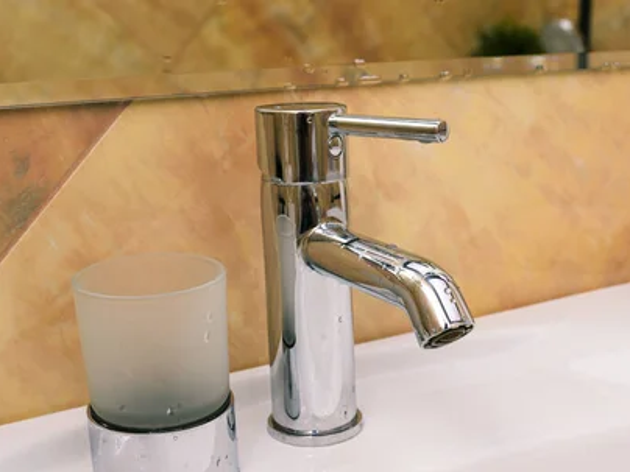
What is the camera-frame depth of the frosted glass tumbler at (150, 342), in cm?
43.4
